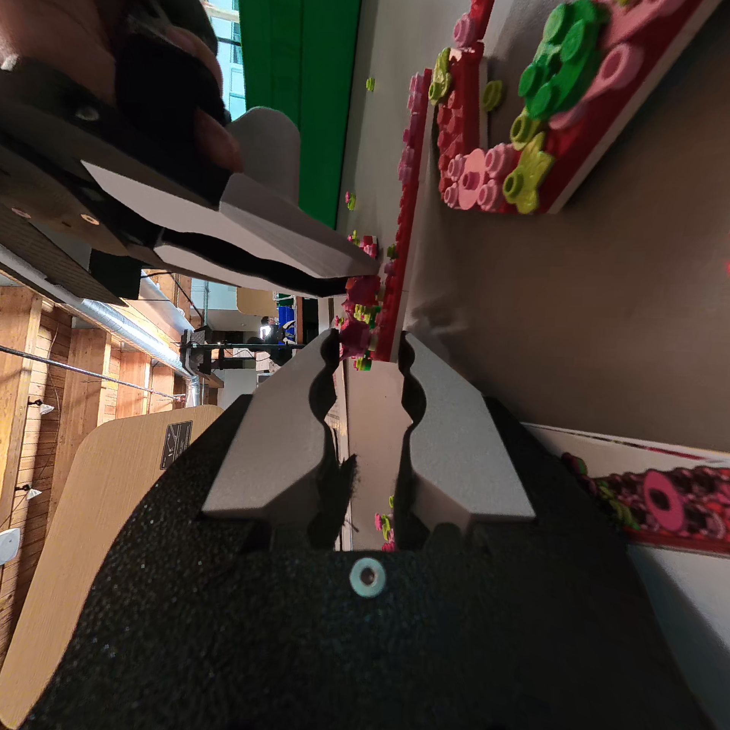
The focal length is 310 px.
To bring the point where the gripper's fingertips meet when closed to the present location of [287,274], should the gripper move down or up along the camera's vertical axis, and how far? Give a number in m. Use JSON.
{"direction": "up", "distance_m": 0.029}

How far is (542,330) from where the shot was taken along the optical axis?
85 mm

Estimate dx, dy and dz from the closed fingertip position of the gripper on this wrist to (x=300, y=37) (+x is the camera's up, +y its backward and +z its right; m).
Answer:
(0.278, -0.122, -0.058)

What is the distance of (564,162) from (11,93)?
136 millimetres

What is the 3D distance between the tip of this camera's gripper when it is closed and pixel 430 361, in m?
0.050

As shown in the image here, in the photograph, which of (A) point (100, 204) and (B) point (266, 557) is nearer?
(B) point (266, 557)

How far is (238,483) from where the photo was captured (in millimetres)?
68

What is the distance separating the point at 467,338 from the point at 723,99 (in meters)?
0.079

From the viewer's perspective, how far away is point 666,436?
2.27 inches

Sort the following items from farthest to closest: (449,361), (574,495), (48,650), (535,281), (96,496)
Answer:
1. (96,496)
2. (48,650)
3. (449,361)
4. (535,281)
5. (574,495)

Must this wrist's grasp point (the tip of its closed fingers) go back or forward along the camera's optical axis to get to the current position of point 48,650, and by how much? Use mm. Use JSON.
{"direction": "forward", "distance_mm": 194}

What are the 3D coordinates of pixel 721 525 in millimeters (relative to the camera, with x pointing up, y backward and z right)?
(-26, -49, 58)

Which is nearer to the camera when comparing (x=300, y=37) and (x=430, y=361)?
(x=430, y=361)

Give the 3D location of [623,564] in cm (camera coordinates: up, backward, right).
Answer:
(-3.6, -5.5, 4.6)

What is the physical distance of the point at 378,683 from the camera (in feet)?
0.130

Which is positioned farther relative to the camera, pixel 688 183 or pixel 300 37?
pixel 300 37

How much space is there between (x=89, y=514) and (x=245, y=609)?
0.545m

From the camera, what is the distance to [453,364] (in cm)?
13.0

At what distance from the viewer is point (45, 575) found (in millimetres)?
386

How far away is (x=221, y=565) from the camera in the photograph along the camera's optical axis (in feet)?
0.177

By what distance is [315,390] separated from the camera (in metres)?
0.098

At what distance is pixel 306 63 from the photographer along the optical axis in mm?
287

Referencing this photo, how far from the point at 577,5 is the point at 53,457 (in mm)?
5142

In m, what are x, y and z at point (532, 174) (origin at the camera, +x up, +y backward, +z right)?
(0.042, -0.067, 0.037)

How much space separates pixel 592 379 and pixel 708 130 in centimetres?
4.7

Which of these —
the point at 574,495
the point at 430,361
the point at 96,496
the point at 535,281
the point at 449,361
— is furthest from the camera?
the point at 96,496
